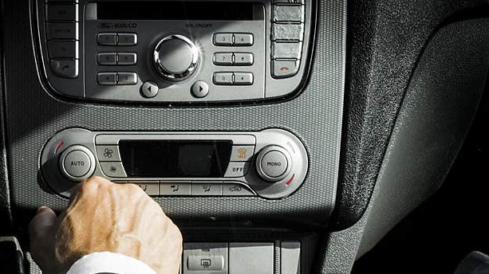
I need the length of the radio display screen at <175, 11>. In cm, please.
13
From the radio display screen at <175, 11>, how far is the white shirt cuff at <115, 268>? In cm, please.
23
